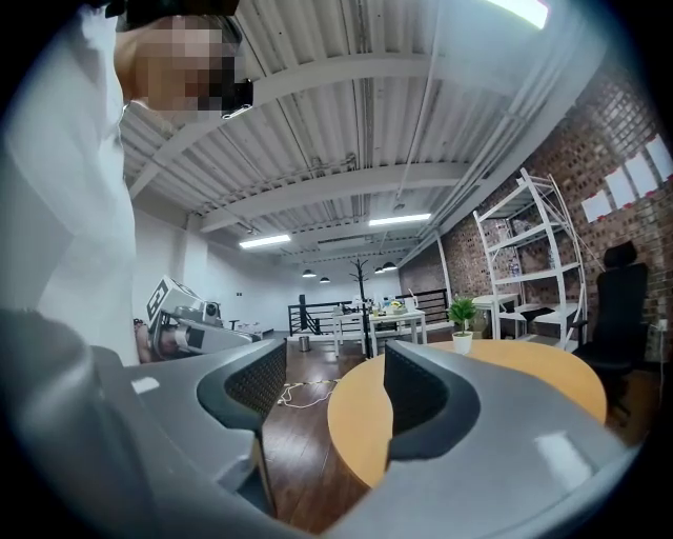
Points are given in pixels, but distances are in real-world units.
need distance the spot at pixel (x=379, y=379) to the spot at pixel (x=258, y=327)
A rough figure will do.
That's roughly 5.3 m.
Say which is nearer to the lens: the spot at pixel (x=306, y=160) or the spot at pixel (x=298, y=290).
I'd say the spot at pixel (x=306, y=160).
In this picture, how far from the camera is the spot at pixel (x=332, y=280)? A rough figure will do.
The spot at pixel (x=332, y=280) sits about 5.3 m away.
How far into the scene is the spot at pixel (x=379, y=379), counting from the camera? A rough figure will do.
Its depth is about 0.6 m.
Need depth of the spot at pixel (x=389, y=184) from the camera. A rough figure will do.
2.3 m from the camera.
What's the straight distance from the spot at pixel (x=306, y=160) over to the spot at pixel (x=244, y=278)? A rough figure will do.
I get 4.0 m.
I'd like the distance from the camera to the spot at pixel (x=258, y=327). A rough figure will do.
Somewhere near 4.8 m.
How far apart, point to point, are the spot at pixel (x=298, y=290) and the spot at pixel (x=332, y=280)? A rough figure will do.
Just about 1.3 m.
